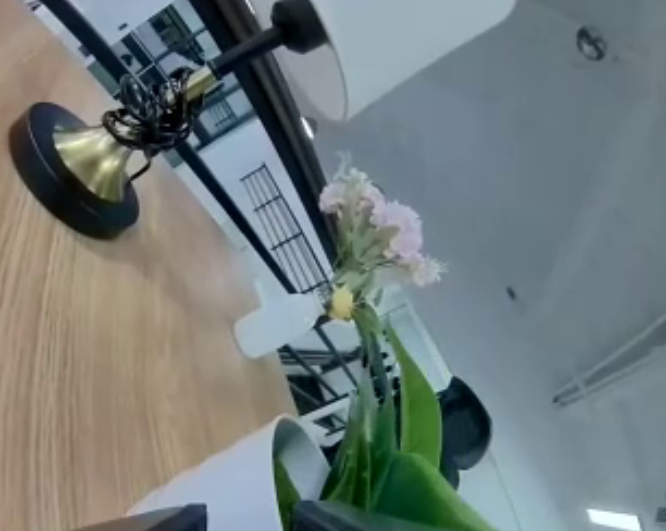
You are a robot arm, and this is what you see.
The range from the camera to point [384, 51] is 20.7 centimetres.
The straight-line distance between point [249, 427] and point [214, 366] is 7.9 centimetres.
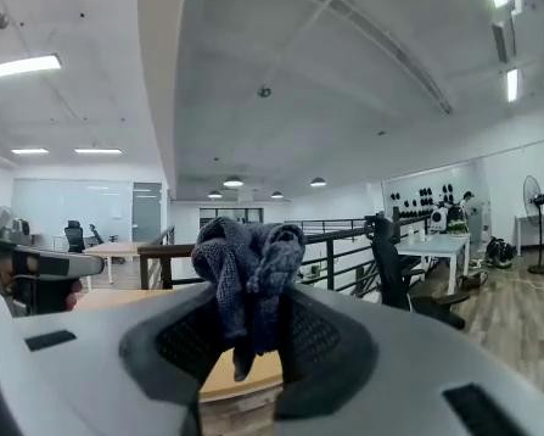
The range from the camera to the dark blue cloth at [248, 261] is 9.4 centimetres.
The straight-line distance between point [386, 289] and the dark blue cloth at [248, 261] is 126.1 centimetres.
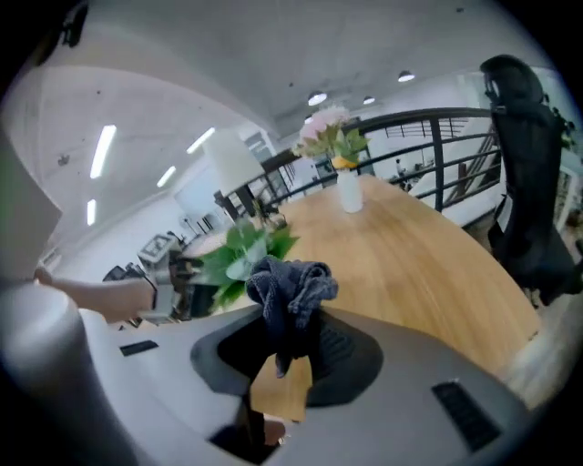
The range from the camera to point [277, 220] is 51.1 centimetres.
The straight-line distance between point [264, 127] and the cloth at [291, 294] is 449.7 centimetres.
